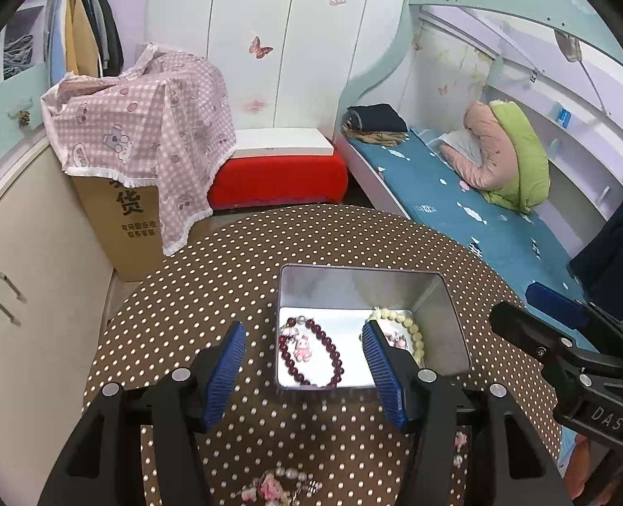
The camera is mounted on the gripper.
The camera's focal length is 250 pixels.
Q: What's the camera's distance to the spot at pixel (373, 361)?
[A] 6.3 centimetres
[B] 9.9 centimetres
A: [B] 9.9 centimetres
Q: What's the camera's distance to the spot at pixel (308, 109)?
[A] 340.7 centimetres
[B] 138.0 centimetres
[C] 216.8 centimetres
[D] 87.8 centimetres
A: [B] 138.0 centimetres
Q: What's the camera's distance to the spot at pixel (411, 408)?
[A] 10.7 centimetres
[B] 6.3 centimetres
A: [B] 6.3 centimetres
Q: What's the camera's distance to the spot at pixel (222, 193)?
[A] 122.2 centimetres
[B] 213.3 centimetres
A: [A] 122.2 centimetres
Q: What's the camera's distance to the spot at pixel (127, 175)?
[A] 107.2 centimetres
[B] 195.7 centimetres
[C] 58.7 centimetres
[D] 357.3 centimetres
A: [C] 58.7 centimetres
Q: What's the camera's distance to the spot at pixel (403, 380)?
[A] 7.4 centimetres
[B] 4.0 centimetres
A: [A] 7.4 centimetres
